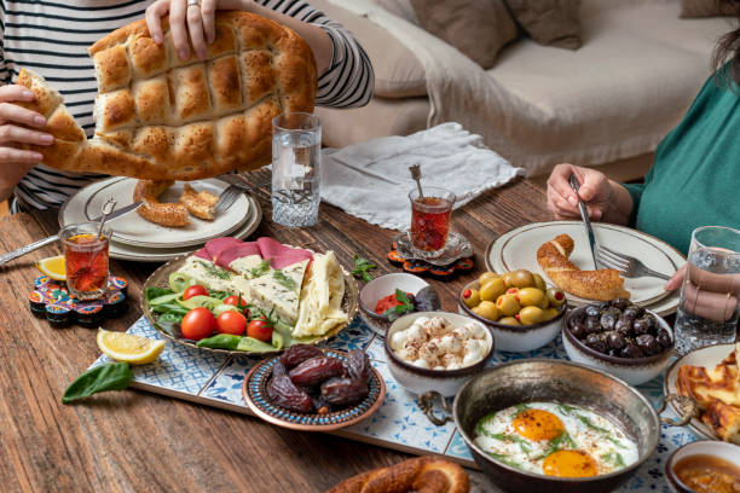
<question>Not the length, the width: how wide is the glass of water at pixel (296, 168) (m)? Format: JSON</question>
<answer>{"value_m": 0.06}</answer>
<question>Which one is deeper in the image, the glass of water at pixel (296, 168) or the fried egg? Format: JSON</question>
<answer>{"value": "glass of water"}</answer>
<question>What's the end-to-end length of the glass of water at pixel (296, 168) (m)? Format: JSON</question>
<answer>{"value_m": 0.14}</answer>
<question>I need the length of the fried egg. Report lengths in m. Format: JSON</question>
<answer>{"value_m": 0.15}</answer>
<question>Report the depth value at the cloth napkin on table at pixel (391, 177). Report lengths in m. Format: JSON</question>
<answer>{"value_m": 1.59}</answer>
